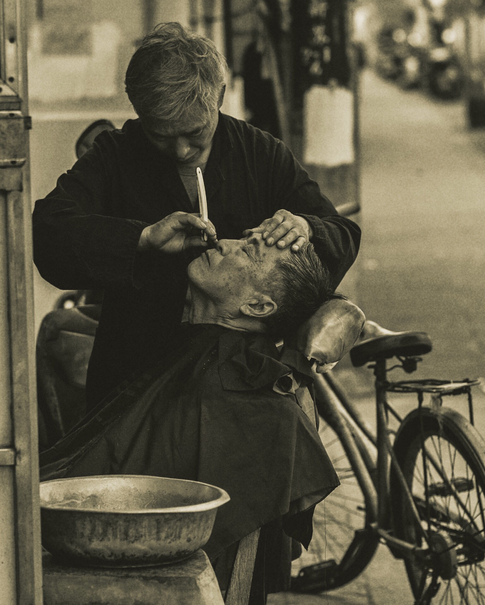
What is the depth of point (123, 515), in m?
3.698
